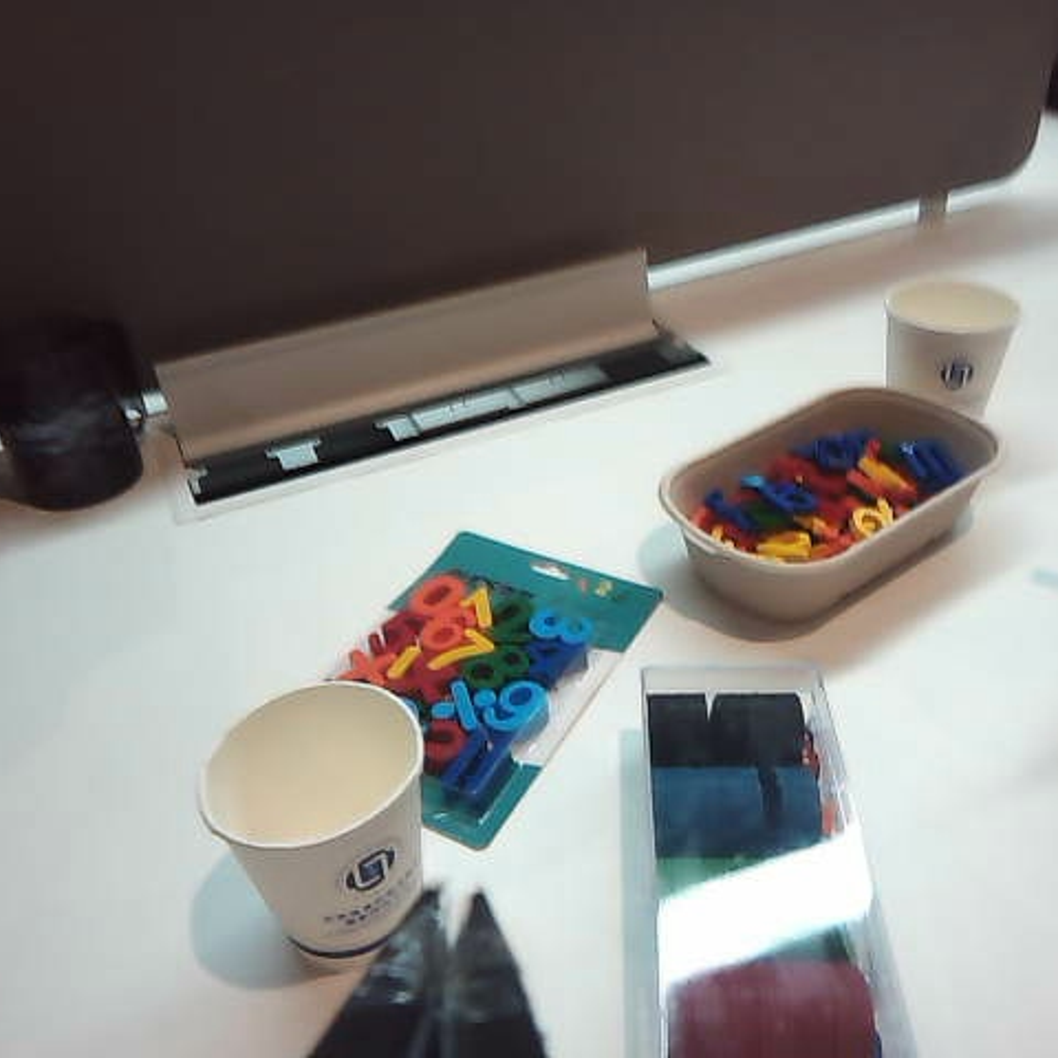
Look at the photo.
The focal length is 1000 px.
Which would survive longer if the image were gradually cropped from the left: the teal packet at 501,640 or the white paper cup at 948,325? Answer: the white paper cup
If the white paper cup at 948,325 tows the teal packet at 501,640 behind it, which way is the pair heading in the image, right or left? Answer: right
